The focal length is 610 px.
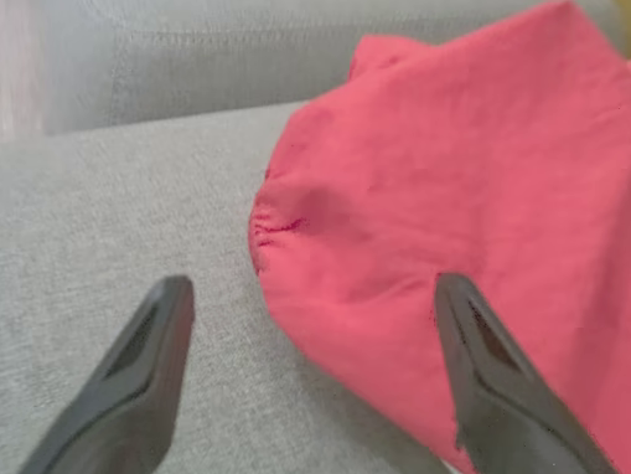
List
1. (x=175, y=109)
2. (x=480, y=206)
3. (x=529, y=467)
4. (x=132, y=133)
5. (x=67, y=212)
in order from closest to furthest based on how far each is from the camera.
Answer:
(x=529, y=467) → (x=480, y=206) → (x=67, y=212) → (x=132, y=133) → (x=175, y=109)

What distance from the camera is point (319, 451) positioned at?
0.15 meters

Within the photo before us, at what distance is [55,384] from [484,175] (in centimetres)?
13.4

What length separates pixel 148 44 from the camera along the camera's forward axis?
459 millimetres

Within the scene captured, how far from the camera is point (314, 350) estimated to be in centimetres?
15.2

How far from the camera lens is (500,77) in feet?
0.62

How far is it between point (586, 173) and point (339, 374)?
97 millimetres

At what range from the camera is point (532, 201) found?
17.4cm

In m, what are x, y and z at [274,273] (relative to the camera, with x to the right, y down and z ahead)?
(-0.011, 0.010, 0.165)

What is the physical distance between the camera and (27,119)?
92.5 centimetres

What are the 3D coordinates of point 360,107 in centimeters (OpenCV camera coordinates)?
(1.3, -3.7, 17.6)

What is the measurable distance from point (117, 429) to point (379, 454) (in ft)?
0.32

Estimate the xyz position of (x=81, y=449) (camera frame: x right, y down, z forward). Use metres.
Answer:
(-0.027, 0.025, 0.069)

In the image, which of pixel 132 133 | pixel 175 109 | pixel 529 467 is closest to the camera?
pixel 529 467

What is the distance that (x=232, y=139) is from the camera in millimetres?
281

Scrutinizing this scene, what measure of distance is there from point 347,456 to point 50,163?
182 millimetres

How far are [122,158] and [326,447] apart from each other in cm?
16.4

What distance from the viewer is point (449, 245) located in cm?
16.1

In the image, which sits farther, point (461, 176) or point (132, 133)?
point (132, 133)

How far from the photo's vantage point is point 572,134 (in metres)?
0.19

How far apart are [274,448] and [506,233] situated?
0.09 m

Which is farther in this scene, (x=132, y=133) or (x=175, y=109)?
(x=175, y=109)
